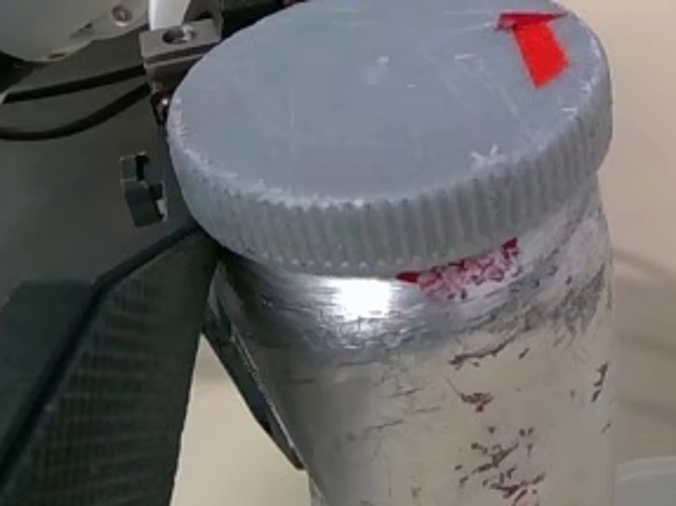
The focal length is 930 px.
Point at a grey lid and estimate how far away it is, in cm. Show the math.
Pixel: (370, 135)
Edges: (173, 158), (608, 100)
Size in the image = sqrt((608 - 173)^2 + (158 - 100)^2) = 439 px
Physical size ≈ 4.3 cm
Depth = focal length * physical size / size in the image = 930 * 4.3 / 439 = 9.1 cm
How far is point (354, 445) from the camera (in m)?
0.099
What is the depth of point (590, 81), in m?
0.092
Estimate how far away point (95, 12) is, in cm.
25.6
